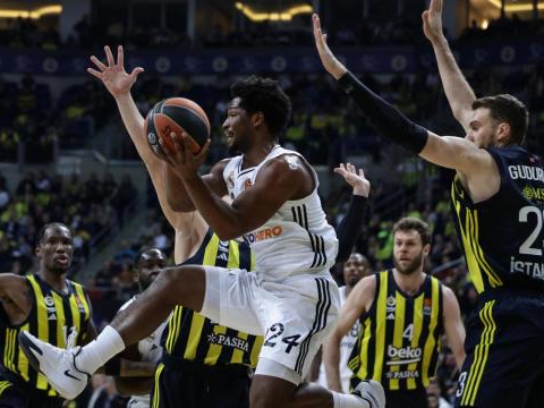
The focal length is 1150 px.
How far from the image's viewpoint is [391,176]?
90.4 ft

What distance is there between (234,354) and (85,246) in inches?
790

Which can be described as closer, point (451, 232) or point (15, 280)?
point (15, 280)

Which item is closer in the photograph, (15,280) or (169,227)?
(15,280)

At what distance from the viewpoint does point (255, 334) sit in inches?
272

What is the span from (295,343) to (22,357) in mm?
3288

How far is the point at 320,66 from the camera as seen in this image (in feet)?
106

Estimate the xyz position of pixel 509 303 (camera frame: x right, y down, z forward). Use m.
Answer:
(1.30, 0.54, 6.34)

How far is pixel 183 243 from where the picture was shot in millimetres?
8001

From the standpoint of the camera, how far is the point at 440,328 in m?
9.37

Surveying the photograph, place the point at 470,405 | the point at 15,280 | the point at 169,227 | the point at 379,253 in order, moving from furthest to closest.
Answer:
the point at 169,227 → the point at 379,253 → the point at 15,280 → the point at 470,405

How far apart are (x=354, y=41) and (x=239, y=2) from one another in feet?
15.5

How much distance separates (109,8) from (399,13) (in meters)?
9.05

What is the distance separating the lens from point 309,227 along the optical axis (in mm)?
6763

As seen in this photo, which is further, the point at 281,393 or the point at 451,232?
the point at 451,232

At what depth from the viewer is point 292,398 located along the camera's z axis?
21.7 feet

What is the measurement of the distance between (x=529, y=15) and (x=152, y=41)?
10891 mm

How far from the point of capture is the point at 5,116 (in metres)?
32.4

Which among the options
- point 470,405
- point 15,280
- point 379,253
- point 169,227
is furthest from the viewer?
point 169,227

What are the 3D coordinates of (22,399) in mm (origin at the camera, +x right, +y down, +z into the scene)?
(-1962, 1536, 8977)

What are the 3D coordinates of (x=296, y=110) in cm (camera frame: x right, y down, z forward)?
(67, -257, 3158)

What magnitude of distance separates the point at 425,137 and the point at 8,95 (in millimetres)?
28198

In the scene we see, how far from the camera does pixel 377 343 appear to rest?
360 inches
